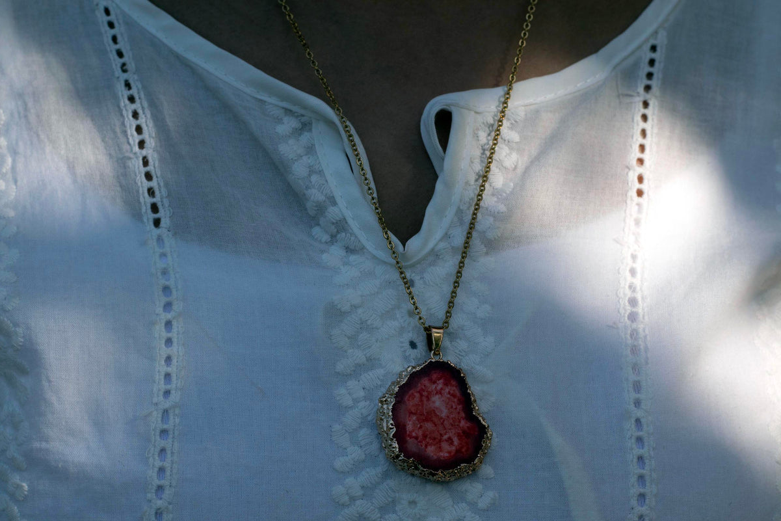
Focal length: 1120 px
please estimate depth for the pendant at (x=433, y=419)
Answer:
0.423m.
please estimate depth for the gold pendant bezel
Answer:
0.418m.
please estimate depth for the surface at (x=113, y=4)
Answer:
0.445m.
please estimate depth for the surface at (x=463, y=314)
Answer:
0.443m.
